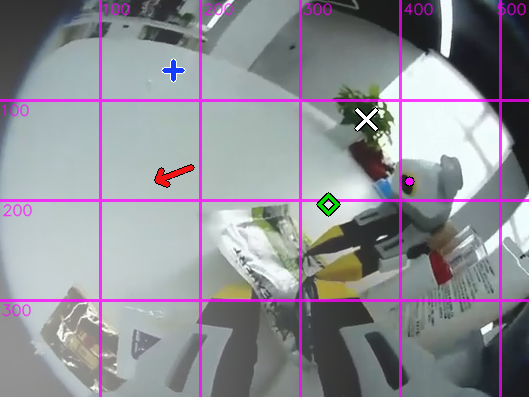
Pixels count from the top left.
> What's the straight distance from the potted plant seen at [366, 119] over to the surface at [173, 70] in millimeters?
759
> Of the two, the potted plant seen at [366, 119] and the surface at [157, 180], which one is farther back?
potted plant seen at [366, 119]
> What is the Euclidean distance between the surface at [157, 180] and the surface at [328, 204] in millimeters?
274
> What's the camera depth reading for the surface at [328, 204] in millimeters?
318
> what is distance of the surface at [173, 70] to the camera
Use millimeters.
339
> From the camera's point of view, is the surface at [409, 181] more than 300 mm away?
no
